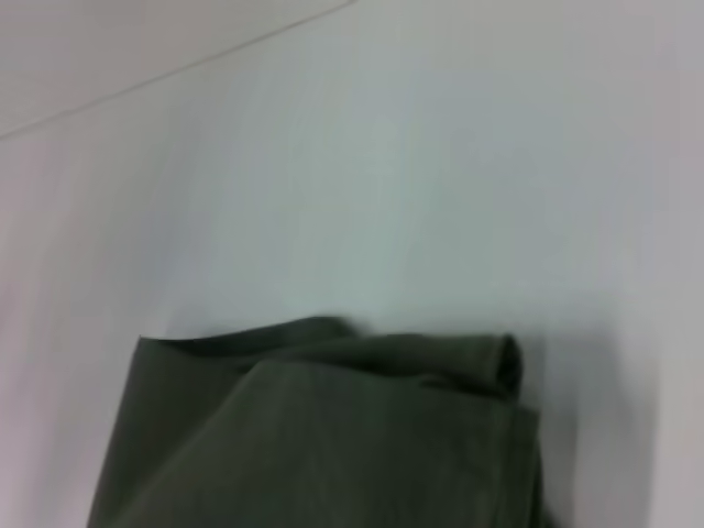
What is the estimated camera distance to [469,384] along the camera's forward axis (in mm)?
270

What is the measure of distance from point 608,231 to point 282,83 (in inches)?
9.96

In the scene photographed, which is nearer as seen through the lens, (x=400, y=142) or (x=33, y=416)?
(x=400, y=142)

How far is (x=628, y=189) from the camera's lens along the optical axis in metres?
0.282

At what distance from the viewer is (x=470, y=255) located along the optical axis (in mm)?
317

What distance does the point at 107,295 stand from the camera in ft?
1.620

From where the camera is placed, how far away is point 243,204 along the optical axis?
0.432m

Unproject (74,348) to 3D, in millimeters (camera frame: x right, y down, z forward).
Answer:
(-211, 60, 498)

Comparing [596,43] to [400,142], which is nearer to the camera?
[596,43]

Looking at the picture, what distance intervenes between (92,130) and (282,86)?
23.1cm

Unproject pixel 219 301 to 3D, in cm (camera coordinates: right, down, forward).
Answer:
(-8.7, 2.2, 41.6)

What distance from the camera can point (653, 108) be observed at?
0.286 m

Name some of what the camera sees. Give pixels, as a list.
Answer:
- navy green shirt [329, 441]

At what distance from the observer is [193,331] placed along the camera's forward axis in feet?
1.380

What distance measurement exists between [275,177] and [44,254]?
0.267 meters

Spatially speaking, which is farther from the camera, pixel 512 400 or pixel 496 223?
pixel 496 223

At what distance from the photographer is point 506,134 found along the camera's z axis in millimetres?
326

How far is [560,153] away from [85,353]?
0.360 meters
